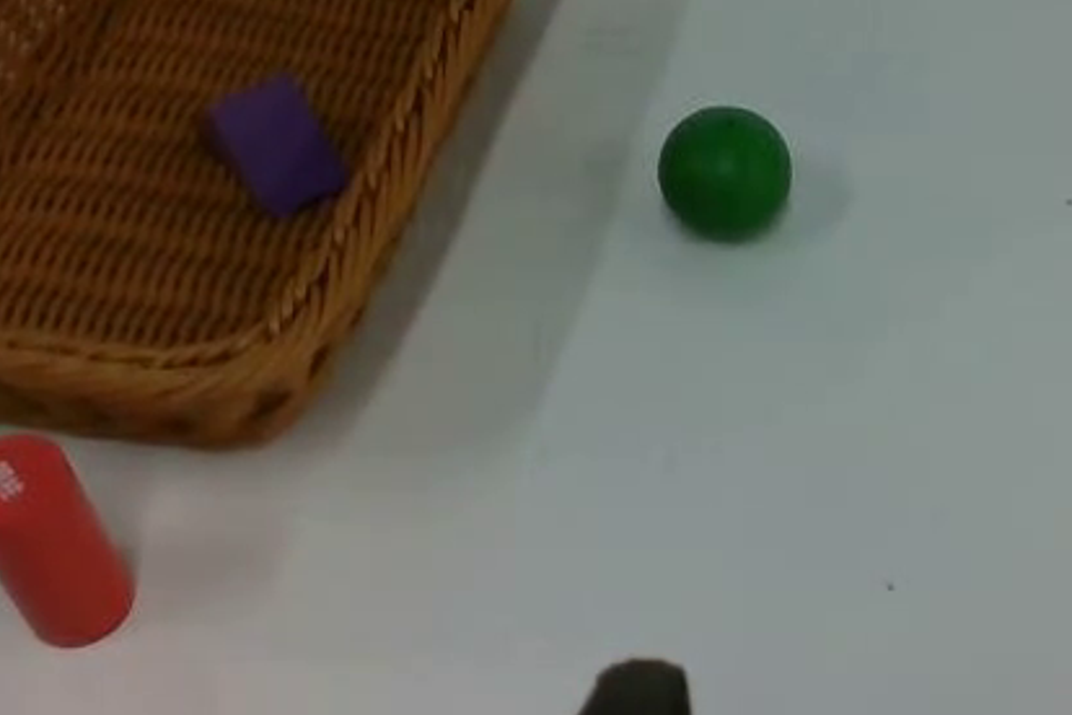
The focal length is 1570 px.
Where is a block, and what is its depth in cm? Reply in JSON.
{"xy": [280, 148], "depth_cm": 51.8}
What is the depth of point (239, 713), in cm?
41.9
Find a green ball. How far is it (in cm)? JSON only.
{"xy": [726, 169], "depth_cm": 51.1}
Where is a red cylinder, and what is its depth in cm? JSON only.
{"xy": [40, 540], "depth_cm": 40.0}
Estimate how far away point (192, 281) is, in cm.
51.6
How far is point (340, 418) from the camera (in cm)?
48.5
